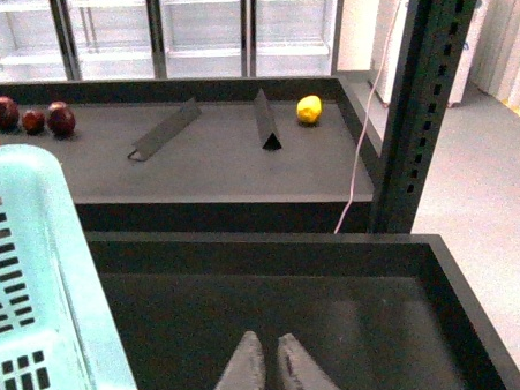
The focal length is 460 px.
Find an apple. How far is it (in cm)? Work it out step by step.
Pixel: (5, 111)
Edges: (5, 96), (5, 129)
Size in pixels = 129 − 96 = 33 px
Physical size ≈ 9.2 cm
Distance from the camera = focal length × physical size ÷ size in pixels = 460 × 9.2 ÷ 33 = 128.2 cm
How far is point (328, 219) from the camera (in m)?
0.807
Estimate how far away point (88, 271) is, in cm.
26.3
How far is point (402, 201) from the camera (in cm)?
71.7
